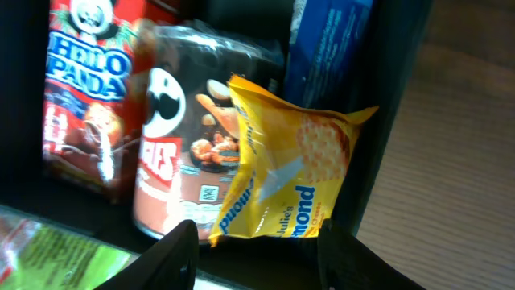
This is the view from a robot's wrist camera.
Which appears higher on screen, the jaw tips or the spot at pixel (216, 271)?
The jaw tips are higher in the shot.
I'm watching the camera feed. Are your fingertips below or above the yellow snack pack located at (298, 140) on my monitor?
In the photo, the fingertips are below the yellow snack pack located at (298, 140).
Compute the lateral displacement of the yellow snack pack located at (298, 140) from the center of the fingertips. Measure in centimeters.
1.8 centimeters to the right, approximately.
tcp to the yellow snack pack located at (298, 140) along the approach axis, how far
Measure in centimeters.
2.8 centimeters or so.
